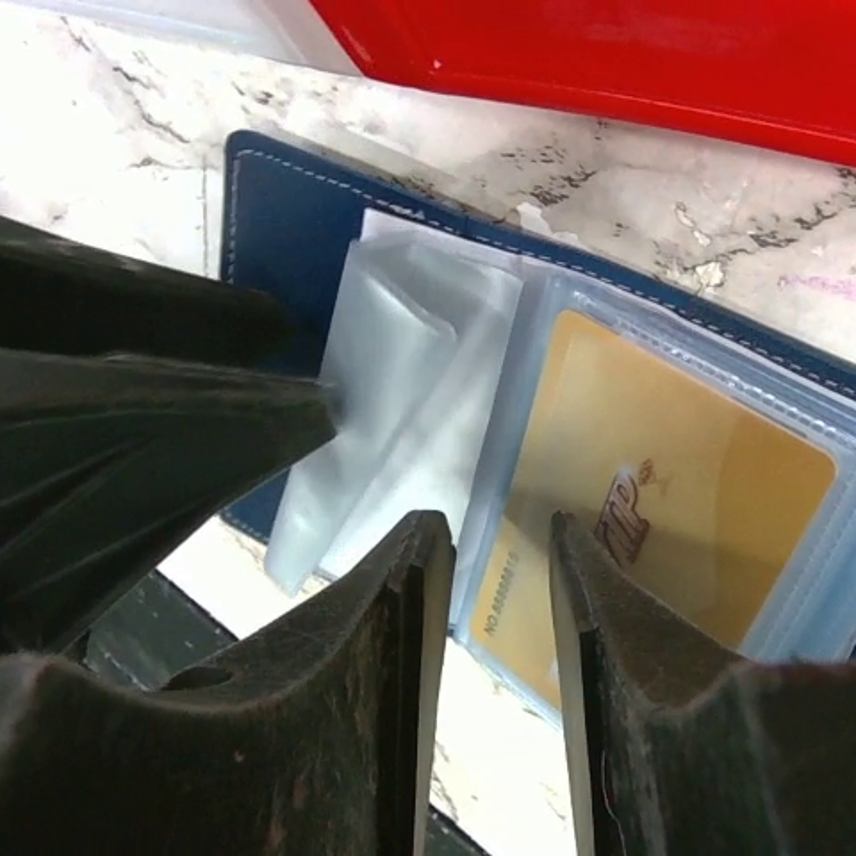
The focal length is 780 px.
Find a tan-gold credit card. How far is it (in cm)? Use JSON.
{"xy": [696, 482], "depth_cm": 13.1}
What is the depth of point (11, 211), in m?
0.24
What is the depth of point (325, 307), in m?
0.17
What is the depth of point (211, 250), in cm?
19.6
